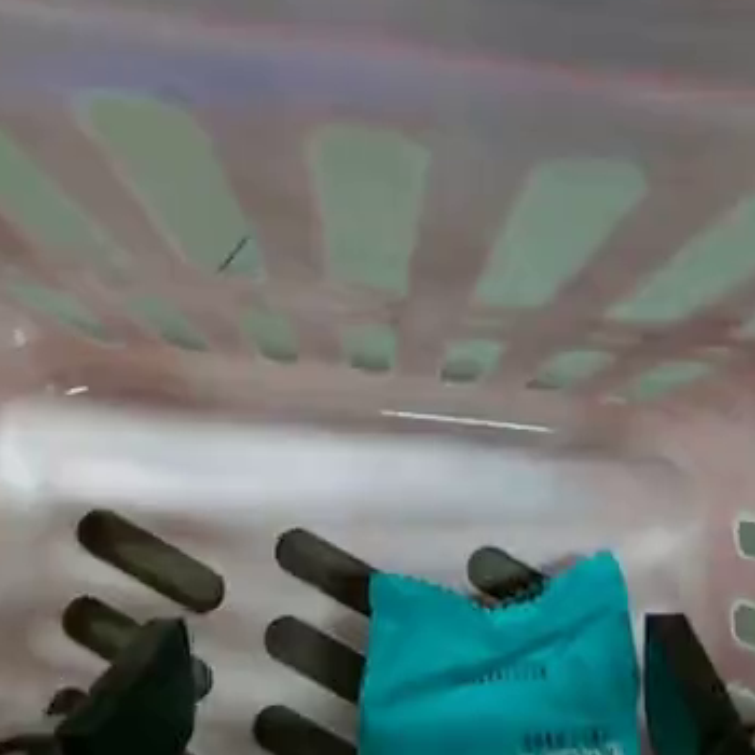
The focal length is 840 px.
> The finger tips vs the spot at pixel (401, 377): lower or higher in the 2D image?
lower
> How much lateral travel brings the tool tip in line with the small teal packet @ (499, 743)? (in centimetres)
right 1.4 centimetres
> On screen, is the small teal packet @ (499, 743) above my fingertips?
no
